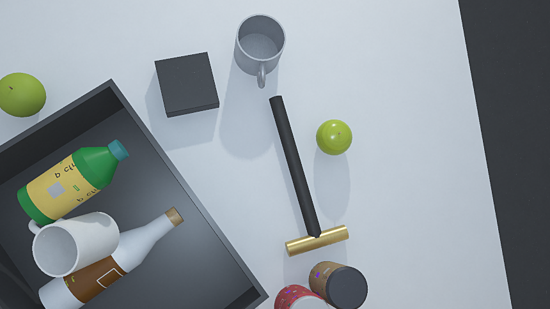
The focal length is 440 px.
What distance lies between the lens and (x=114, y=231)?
2.111 feet

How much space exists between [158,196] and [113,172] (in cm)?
13.8

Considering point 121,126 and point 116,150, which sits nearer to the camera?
point 116,150

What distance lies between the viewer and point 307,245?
748mm

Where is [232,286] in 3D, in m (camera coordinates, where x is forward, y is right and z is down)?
(0.741, -0.072, 0.225)

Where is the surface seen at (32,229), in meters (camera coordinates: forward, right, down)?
(0.593, -0.330, 0.102)

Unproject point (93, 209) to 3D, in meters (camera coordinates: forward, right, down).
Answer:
(0.729, -0.303, 0.092)

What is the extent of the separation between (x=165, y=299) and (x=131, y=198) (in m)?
0.18

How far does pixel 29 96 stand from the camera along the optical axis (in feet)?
2.26

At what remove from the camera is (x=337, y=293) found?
0.65 m

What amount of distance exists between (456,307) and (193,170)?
53.9 centimetres

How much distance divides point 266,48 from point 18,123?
1.473 feet

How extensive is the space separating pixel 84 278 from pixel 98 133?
0.24 meters

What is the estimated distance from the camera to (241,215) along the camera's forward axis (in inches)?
30.17

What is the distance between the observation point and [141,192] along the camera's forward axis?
0.74 meters

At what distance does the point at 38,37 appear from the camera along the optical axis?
76.6 cm

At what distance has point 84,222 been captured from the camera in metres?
0.60

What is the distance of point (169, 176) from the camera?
2.481 feet

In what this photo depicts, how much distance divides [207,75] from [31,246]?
1.319ft

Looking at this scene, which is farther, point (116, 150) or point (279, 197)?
point (279, 197)
